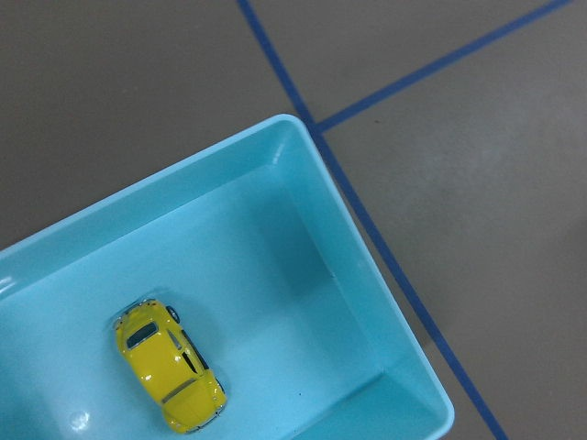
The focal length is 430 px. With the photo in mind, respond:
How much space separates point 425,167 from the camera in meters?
0.424

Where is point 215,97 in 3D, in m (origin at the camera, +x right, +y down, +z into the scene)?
(-0.074, -0.117, 0.406)

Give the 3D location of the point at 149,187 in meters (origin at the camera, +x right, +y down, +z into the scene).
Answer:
(-0.096, -0.022, 0.286)

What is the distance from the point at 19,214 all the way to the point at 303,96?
0.917 ft

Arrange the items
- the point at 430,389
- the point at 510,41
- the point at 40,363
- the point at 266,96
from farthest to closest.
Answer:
the point at 510,41 > the point at 266,96 > the point at 40,363 > the point at 430,389

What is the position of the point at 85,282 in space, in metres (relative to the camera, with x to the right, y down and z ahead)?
(-0.178, 0.054, 0.365)

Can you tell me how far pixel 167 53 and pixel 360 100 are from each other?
0.632 feet

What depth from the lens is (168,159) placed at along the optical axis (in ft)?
1.292

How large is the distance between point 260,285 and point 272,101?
6.98 inches

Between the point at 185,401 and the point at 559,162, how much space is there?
1.406 ft

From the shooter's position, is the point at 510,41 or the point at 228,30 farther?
the point at 510,41

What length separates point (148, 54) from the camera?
1.322 feet

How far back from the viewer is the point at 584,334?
422 millimetres

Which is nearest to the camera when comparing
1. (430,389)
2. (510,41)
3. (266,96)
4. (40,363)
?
(430,389)

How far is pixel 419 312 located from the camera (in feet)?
1.327

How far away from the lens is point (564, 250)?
431 mm

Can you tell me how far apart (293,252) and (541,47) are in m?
0.350

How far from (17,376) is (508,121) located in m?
0.515

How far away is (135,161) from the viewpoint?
1.280 ft

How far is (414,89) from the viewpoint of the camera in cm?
43.2

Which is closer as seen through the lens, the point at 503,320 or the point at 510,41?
the point at 503,320

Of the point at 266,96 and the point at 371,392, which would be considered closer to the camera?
the point at 371,392

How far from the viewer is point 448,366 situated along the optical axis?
0.401 m
